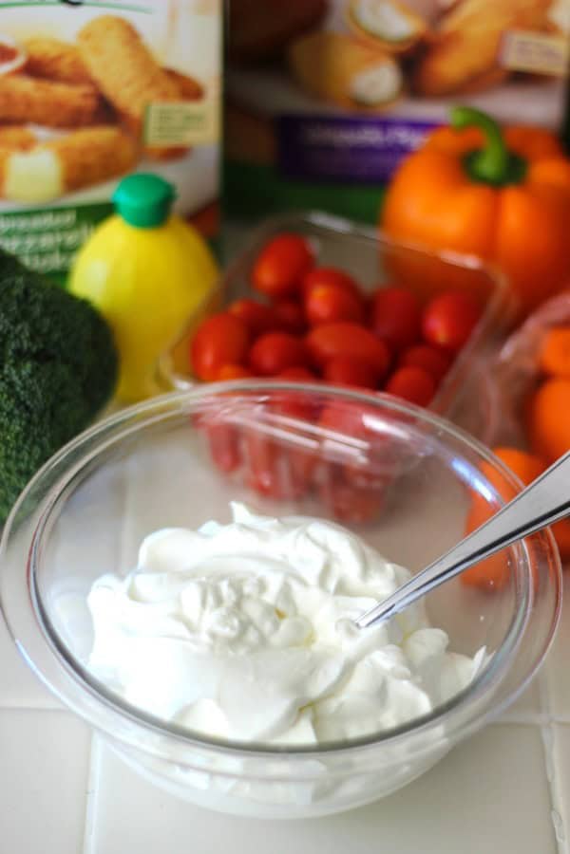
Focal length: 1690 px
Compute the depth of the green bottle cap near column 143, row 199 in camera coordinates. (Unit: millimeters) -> Roughly 697 millimeters.
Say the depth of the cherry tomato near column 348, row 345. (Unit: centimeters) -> 69.5 centimeters, roughly.
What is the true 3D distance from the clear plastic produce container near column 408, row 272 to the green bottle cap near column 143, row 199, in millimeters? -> 140 millimeters or so.
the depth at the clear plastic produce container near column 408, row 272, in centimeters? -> I'd estimate 77.4 centimeters.
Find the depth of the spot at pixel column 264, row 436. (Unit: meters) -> Around 0.667 meters.
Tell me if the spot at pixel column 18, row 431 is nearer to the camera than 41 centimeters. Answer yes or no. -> No.
